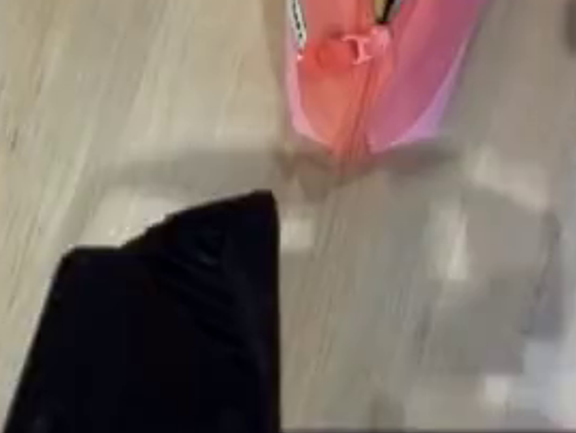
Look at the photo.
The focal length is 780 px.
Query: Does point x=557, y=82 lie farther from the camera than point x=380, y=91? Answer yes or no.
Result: yes
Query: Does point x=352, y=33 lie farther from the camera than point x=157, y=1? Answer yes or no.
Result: no
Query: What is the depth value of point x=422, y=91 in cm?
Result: 36.1 cm
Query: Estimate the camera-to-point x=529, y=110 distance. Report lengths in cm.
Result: 40.6 cm
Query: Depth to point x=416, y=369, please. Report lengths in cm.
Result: 40.5 cm
